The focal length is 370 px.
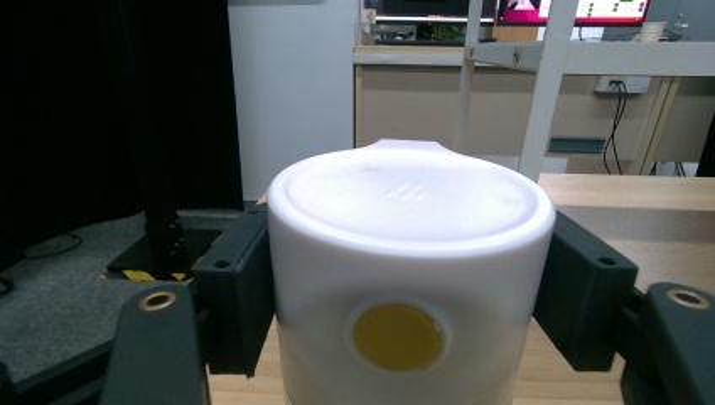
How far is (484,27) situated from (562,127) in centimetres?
59.4

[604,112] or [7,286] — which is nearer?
[7,286]

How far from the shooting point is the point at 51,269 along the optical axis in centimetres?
129.1

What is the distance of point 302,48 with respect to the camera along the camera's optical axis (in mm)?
1406

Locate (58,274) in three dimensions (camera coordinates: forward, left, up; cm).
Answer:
(126.5, 104.4, -24.9)

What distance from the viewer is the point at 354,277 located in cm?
6.3

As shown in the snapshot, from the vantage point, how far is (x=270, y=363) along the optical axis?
185 mm

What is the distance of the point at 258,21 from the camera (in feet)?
4.541

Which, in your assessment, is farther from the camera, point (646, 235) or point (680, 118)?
point (680, 118)

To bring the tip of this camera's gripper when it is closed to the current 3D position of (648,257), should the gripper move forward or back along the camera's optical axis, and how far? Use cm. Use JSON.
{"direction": "forward", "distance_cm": 17.2}

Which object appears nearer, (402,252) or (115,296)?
(402,252)

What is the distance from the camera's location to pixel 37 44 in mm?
1080

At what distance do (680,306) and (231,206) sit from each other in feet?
5.022

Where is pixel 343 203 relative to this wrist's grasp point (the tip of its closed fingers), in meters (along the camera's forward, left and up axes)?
(-0.040, 0.013, 0.007)

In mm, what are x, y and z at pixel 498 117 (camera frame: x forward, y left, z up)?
(1462, -562, 342)

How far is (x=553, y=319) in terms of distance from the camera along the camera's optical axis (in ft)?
0.263

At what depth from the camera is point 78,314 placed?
1.089 meters

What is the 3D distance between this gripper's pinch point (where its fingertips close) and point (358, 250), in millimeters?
53

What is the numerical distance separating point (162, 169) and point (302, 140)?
0.544 meters

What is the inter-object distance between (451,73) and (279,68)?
26.51 inches

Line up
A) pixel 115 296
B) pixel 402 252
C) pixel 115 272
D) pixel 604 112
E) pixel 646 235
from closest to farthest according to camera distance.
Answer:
1. pixel 402 252
2. pixel 646 235
3. pixel 115 296
4. pixel 115 272
5. pixel 604 112

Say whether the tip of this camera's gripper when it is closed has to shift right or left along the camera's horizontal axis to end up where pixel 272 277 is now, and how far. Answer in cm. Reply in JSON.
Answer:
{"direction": "left", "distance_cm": 3.0}

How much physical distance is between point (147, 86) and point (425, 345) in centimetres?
137.4

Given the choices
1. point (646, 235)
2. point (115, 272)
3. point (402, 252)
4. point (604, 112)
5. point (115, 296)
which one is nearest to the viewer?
point (402, 252)

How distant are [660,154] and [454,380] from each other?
185.8 centimetres

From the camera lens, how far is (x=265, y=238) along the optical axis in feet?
0.271

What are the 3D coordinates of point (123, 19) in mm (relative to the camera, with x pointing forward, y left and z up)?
(1067, 688, 539)
